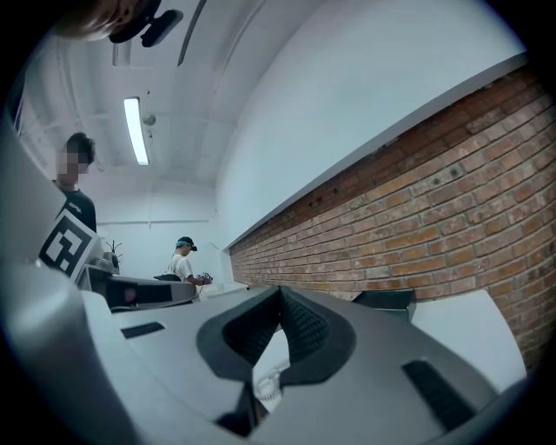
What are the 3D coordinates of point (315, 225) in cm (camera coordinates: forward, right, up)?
(81.5, 23.0, -1.8)

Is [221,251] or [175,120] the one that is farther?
[221,251]

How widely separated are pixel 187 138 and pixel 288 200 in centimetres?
228.1

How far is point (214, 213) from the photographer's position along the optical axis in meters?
2.889

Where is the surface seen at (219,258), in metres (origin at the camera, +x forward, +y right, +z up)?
(2.605, -1.280, -0.765)

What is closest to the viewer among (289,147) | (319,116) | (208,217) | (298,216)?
(319,116)

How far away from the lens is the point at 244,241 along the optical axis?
185.8cm

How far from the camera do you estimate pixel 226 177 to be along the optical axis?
7.011ft

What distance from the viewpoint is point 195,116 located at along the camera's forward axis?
1433 millimetres

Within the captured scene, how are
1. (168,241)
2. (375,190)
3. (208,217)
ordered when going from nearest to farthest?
(375,190) < (168,241) < (208,217)

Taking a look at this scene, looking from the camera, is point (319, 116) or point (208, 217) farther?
point (208, 217)

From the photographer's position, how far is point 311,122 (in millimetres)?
611

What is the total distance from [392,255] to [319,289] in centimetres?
50.0

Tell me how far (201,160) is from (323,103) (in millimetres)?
2636

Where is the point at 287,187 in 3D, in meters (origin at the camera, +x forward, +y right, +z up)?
(0.805, 0.053, 0.222)

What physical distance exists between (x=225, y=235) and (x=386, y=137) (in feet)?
7.764

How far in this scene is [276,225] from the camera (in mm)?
1176

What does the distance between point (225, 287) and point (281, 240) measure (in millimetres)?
1410

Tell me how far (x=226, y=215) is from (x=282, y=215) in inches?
54.63

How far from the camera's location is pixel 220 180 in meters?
2.583

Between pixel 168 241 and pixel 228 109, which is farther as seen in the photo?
pixel 168 241

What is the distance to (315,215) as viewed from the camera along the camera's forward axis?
0.813 meters

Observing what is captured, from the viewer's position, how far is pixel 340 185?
661mm
